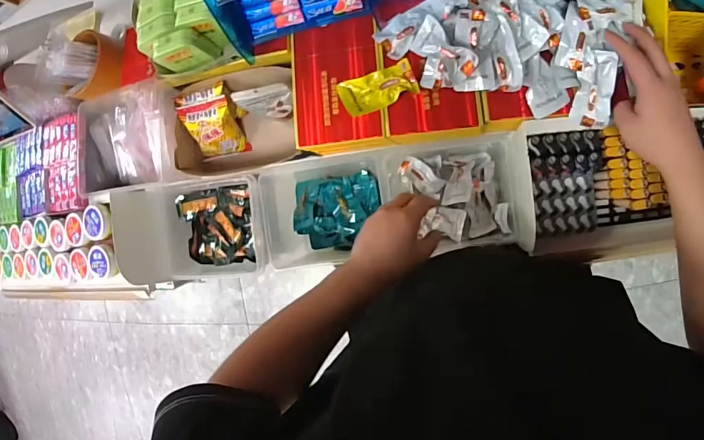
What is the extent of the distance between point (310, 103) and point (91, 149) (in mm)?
408

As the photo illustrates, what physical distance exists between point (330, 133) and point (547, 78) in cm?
25.2

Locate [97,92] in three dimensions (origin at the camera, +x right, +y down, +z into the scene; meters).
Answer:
(-0.377, -0.179, 0.541)

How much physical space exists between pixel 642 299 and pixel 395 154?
1.119 meters

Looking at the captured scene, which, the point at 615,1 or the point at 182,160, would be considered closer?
the point at 615,1

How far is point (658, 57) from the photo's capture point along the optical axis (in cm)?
33.2

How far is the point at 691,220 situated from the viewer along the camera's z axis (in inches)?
11.86

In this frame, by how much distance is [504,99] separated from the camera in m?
0.448

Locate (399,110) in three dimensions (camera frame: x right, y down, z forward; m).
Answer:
(0.052, -0.123, 0.480)

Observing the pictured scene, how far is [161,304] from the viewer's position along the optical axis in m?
1.617

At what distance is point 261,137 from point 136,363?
150.0cm

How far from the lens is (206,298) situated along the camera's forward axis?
1.575m

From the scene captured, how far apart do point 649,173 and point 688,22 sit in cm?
19.5

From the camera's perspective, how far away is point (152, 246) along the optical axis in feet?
2.281

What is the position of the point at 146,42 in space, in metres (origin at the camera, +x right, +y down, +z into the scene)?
(-0.254, -0.207, 0.455)

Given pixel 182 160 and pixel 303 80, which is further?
pixel 182 160

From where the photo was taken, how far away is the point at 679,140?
315 mm

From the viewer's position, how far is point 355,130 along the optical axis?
48.9 centimetres

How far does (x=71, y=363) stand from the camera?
179.1cm

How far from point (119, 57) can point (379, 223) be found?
449mm
